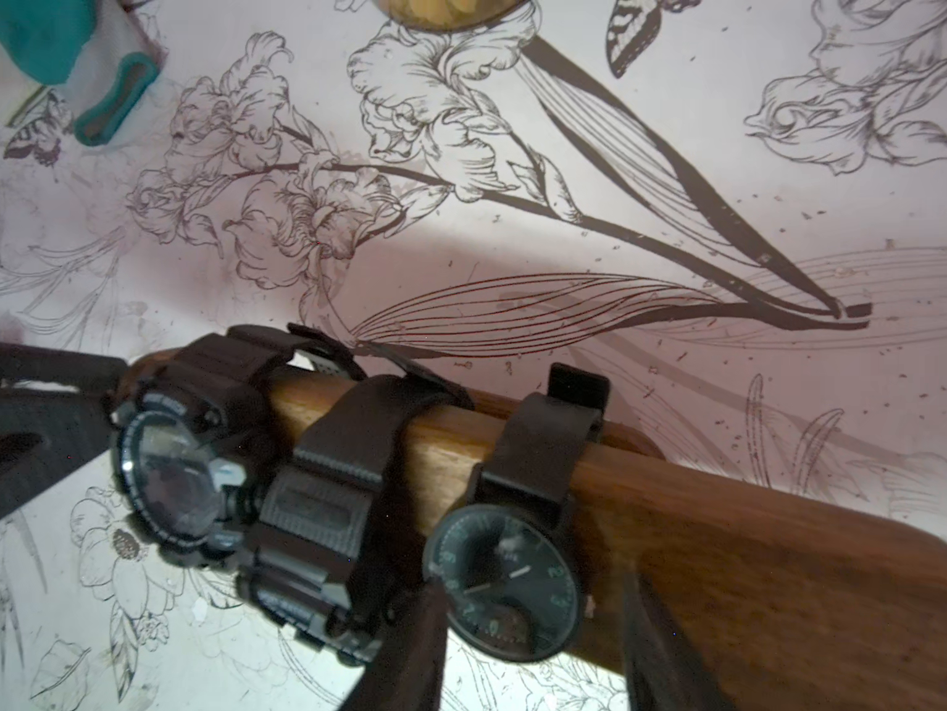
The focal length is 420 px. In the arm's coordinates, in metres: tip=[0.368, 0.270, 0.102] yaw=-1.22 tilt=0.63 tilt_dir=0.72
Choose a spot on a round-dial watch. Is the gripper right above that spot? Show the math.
Round-dial watch: at (507, 588)
Where the gripper would land: (536, 601)
Gap right in the image ~ -0.007 m
Gap up in the image ~ 0.002 m
Image right, in the arm's axes = (cos(yaw), sin(yaw)) = (cos(-1.22), sin(-1.22)) = (0.344, -0.939)
Image up, in the arm's axes = (-sin(yaw), cos(yaw)) = (0.939, 0.344)
Move = gap right * image right + gap up * image up = -0.007 * (0.344, -0.939) + 0.002 * (0.939, 0.344) = (-0.001, 0.007) m
Target = tip + move = (0.368, 0.270) + (-0.001, 0.007) = (0.367, 0.277) m
Distance to move = sqrt((-0.001)**2 + 0.007**2) = 0.007 m
Lined up (within 0.02 m)? 0.007 < 0.02, so yes
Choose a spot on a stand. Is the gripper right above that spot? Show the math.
Stand: at (786, 577)
Where the gripper would land: (536, 601)
Gap right in the image ~ 0.053 m
Gap up in the image ~ 0.008 m
Image right, in the arm's axes = (cos(yaw), sin(yaw)) = (cos(-1.22), sin(-1.22)) = (0.344, -0.939)
Image up, in the arm's axes = (-sin(yaw), cos(yaw)) = (0.939, 0.344)
Move = gap right * image right + gap up * image up = 0.053 * (0.344, -0.939) + 0.008 * (0.939, 0.344) = (0.026, -0.047) m
Target = tip + move = (0.368, 0.270) + (0.026, -0.047) = (0.394, 0.223) m
Distance to move = sqrt(0.026**2 + (-0.047)**2) = 0.054 m
Lined up (within 0.02 m)? 0.054 >= 0.02, so no
